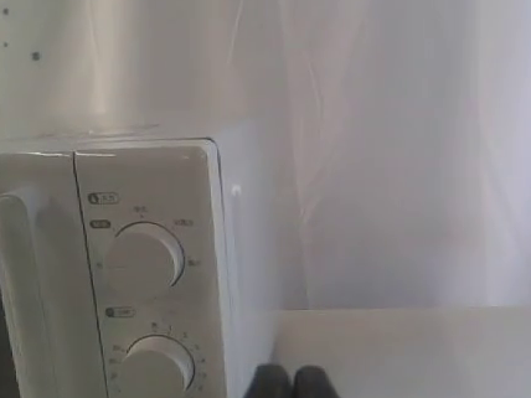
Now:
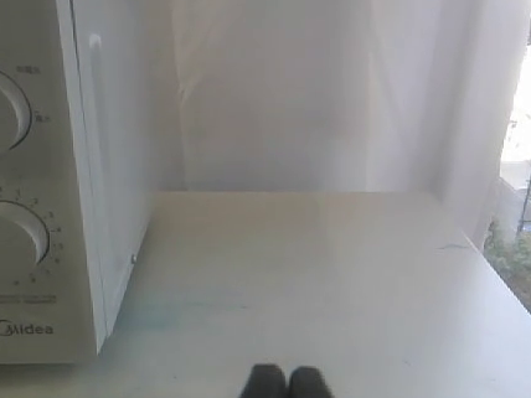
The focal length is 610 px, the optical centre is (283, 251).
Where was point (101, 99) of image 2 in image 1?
[239, 238]
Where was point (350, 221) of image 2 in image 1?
[476, 338]
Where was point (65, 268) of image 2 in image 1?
[207, 396]
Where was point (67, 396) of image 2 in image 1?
out of view
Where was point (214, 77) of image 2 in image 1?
[334, 202]
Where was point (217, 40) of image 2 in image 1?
[337, 169]
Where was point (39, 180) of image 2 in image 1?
[188, 316]
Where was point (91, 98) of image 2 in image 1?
[232, 239]
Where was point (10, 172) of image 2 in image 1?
[164, 310]
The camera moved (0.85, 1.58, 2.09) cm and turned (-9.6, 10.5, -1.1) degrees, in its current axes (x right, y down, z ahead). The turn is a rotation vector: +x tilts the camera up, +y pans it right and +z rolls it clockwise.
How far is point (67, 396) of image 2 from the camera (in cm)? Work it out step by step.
Same point in image 1: out of view, so can't triangulate
Estimated depth ≈ 39.1 cm
